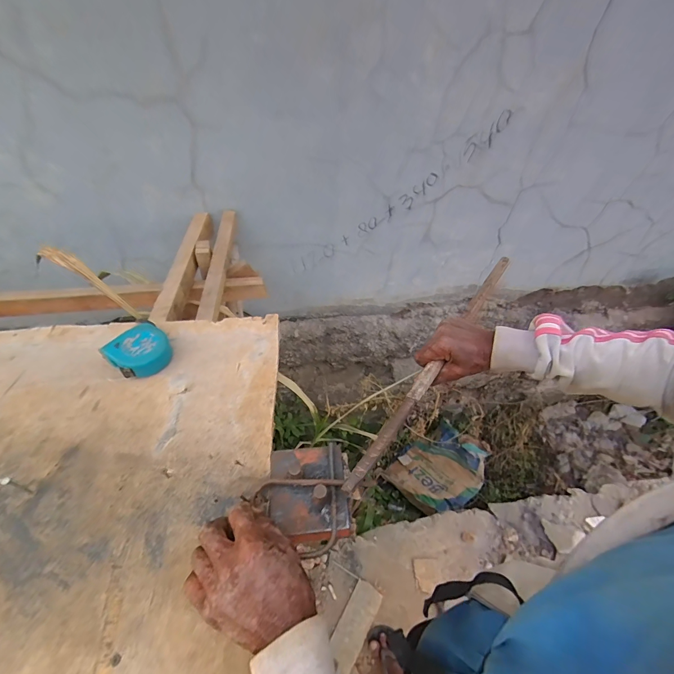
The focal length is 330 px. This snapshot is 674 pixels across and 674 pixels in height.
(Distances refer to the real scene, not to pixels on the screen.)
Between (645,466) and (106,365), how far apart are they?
268.2 centimetres

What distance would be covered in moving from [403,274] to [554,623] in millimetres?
1220

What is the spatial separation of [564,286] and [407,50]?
4.402 feet

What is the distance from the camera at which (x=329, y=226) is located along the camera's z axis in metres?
1.147

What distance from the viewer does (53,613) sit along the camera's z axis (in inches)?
12.65

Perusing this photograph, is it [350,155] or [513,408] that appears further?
[513,408]

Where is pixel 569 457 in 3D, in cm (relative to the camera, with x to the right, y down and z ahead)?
(140.5, 72.9, 201.6)

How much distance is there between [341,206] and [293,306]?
454 millimetres

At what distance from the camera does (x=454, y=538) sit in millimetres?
1267

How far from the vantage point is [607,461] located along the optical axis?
203.3cm

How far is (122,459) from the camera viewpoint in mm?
420

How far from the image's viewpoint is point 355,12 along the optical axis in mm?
721

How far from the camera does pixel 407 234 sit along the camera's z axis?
1219 millimetres

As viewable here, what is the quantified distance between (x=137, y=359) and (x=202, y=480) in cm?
20.3

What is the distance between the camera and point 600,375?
420mm

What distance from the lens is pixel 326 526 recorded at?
14.86 inches

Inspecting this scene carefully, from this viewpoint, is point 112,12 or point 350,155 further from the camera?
point 350,155

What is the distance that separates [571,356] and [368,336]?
106.9 cm

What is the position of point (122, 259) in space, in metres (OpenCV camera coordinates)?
(-0.701, -0.255, 1.093)

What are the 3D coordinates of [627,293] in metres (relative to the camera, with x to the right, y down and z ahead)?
(1.580, -0.234, 1.819)

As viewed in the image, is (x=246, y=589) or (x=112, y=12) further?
(x=112, y=12)

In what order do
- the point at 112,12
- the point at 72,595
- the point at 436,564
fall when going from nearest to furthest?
the point at 72,595 → the point at 112,12 → the point at 436,564

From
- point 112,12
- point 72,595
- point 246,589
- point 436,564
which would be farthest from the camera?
point 436,564
